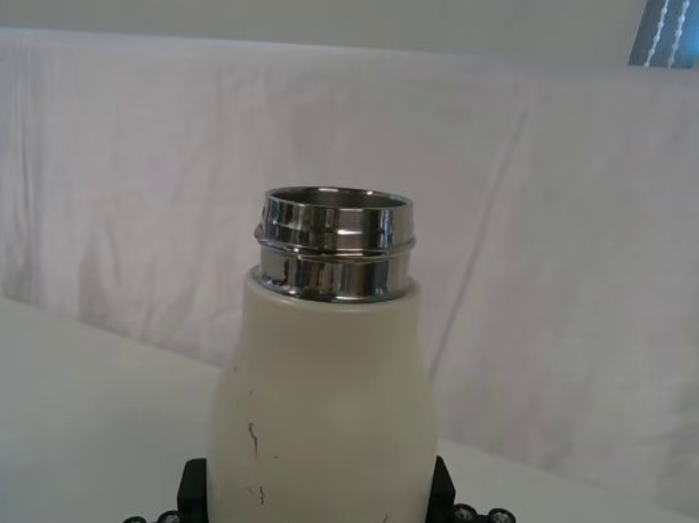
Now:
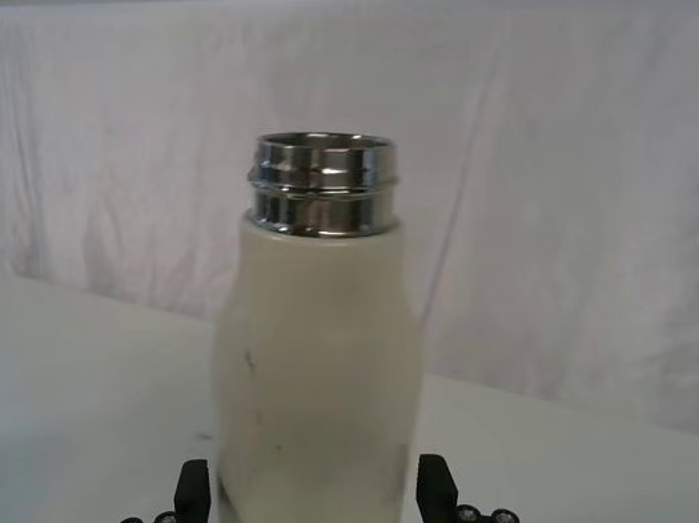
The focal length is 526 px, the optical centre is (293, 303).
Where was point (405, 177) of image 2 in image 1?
[420, 234]
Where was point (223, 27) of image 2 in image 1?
[245, 69]
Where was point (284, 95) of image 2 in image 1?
[301, 141]
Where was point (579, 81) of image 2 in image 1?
[600, 155]
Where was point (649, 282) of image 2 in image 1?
[660, 359]
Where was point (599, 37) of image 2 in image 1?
[622, 114]
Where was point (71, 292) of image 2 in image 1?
[62, 320]
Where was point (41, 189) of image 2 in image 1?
[42, 212]
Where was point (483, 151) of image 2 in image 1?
[500, 214]
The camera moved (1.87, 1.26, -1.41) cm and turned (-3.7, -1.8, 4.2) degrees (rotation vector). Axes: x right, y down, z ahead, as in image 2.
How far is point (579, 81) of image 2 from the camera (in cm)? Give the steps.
Same point in image 1: (600, 155)
Lens distortion: small
With the camera's turn undone = (600, 155) rotated by (3.7, 1.8, -4.2) degrees = (616, 91)
Parallax in x = 616 − 579 = 37 px
Pixels from centre = 616 − 293 = 323 px
Depth = (focal length × move right − pixels from centre × move ahead) / parallax = (526 × 1.87 − 323 × (-1.41)) / 37 = (983.62 − (-455.43)) / 37 = 1439.05 / 37 = 38.9 cm
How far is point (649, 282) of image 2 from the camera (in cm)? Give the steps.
Same point in image 1: (660, 359)
Lens distortion: small
With the camera's turn undone = (660, 359) rotated by (3.7, 1.8, -4.2) degrees = (686, 298)
Parallax in x = 686 − 649 = 37 px
Pixels from centre = 686 − 293 = 393 px
Depth = (focal length × move right − pixels from centre × move ahead) / parallax = (526 × 1.87 − 393 × (-1.41)) / 37 = (983.62 − (-554.13)) / 37 = 1537.75 / 37 = 41.6 cm
